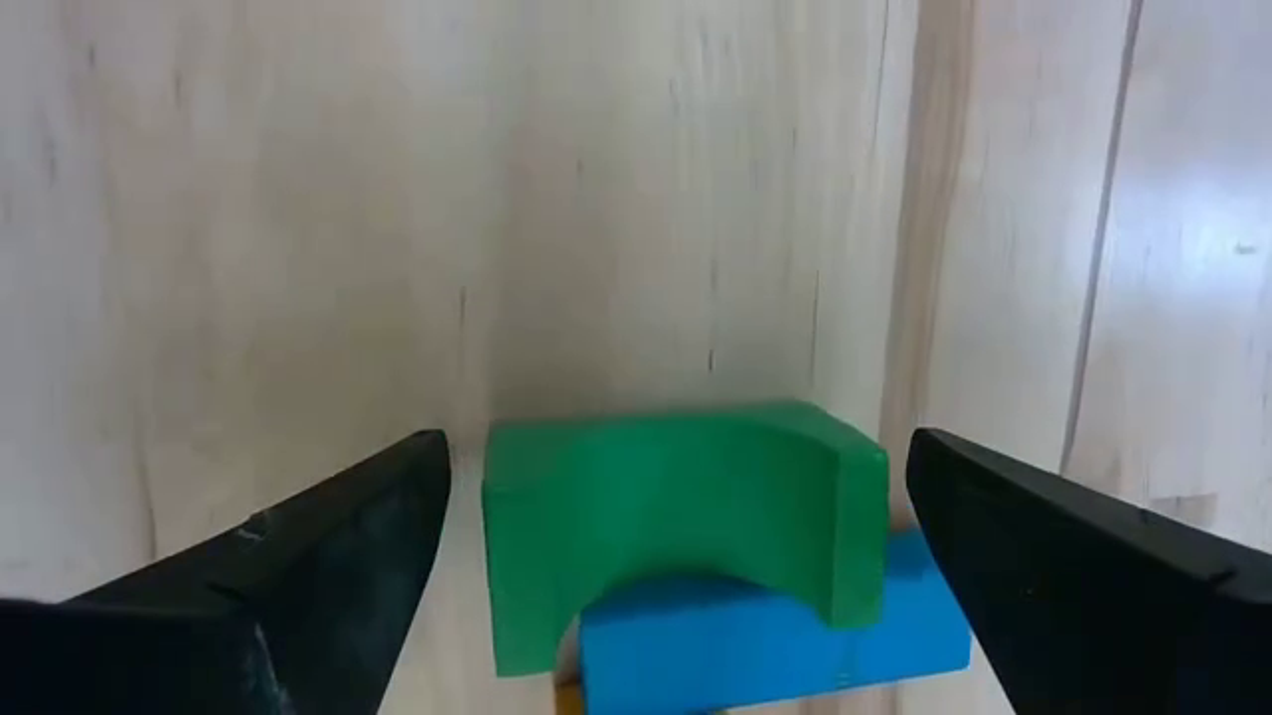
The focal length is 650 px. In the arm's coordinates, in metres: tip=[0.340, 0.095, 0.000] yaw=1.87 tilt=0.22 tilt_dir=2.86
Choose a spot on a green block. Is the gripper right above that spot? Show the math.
Green block: pixel (736, 493)
Where the gripper would land: (695, 460)
Error right in the image ≈ 0.007 m
Error up in the image ≈ -0.005 m
Image right, in the arm's axes = (cos(yaw), sin(yaw)) = (cos(1.87), sin(1.87)) = (-0.295, 0.956)
Image up, in the arm's axes = (-sin(yaw), cos(yaw)) = (-0.956, -0.295)
Move = error right × image right + error up × image up = 0.007 × (-0.295, 0.956) + (-0.005) × (-0.956, -0.295) = (0.003, 0.008) m
New position = tip + move = (0.340, 0.095) + (0.003, 0.008) = (0.343, 0.103) m
Distance to move = √(0.003² + 0.008²) = 0.009 m
Lined up (within 0.02 m)? 0.009 < 0.02, so yes
